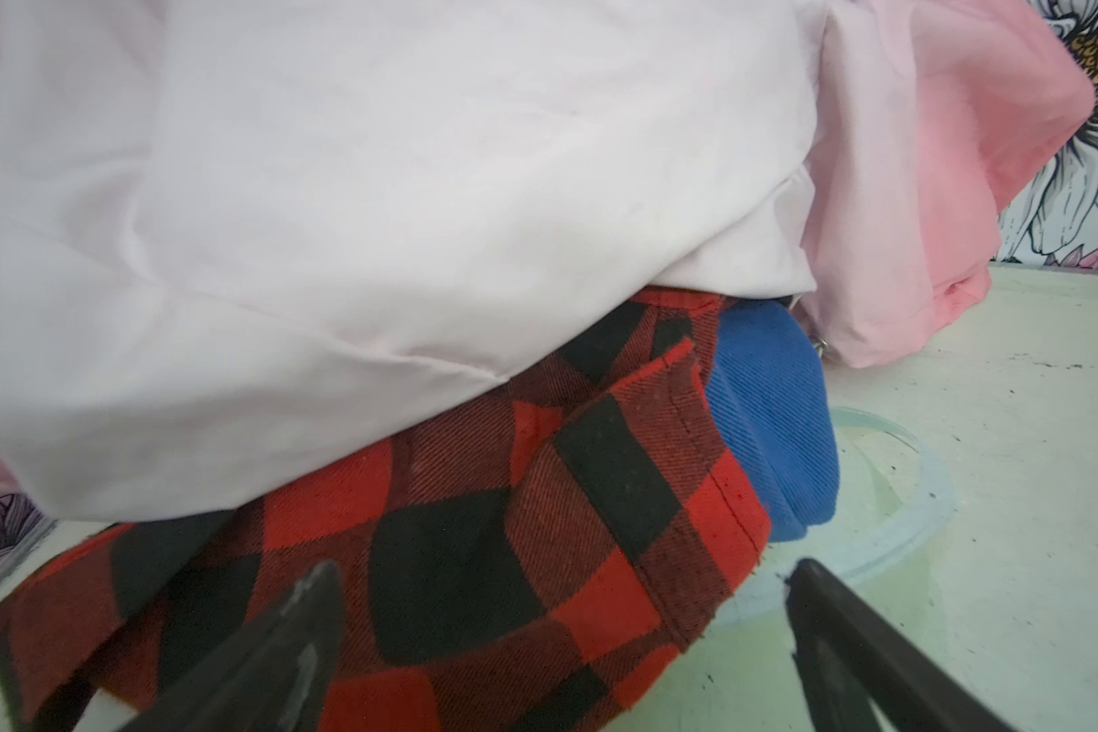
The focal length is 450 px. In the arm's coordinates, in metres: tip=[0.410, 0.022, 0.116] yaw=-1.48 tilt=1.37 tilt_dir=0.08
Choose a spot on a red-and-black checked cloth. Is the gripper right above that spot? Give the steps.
Red-and-black checked cloth: at (545, 533)
Spot straight below the gripper: (561, 647)
Offset right in the image ≈ -0.005 m
Offset up in the image ≈ 0.015 m
Image right, in the arm's axes = (cos(yaw), sin(yaw)) = (cos(-1.48), sin(-1.48)) = (0.091, -0.996)
Image up, in the arm's axes = (-sin(yaw), cos(yaw)) = (0.996, 0.091)
Move = offset right × image right + offset up × image up = -0.005 × (0.091, -0.996) + 0.015 × (0.996, 0.091) = (0.014, 0.006) m
Goal = tip + move = (0.410, 0.022) + (0.014, 0.006) = (0.424, 0.028) m
Distance to move = √(0.014² + 0.006²) = 0.015 m
Lined up (within 0.02 m)? 0.015 < 0.02, so yes
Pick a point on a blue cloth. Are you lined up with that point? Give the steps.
Blue cloth: at (769, 409)
Spot straight below the gripper: (561, 647)
Offset right in the image ≈ 0.070 m
Offset up in the image ≈ 0.062 m
Image right, in the arm's axes = (cos(yaw), sin(yaw)) = (cos(-1.48), sin(-1.48)) = (0.091, -0.996)
Image up, in the arm's axes = (-sin(yaw), cos(yaw)) = (0.996, 0.091)
Move = offset right × image right + offset up × image up = 0.070 × (0.091, -0.996) + 0.062 × (0.996, 0.091) = (0.068, -0.064) m
Goal = tip + move = (0.410, 0.022) + (0.068, -0.064) = (0.478, -0.042) m
Distance to move = √(0.068² + (-0.064)²) = 0.093 m
Lined up (within 0.02 m)? 0.093 ≥ 0.02, so no
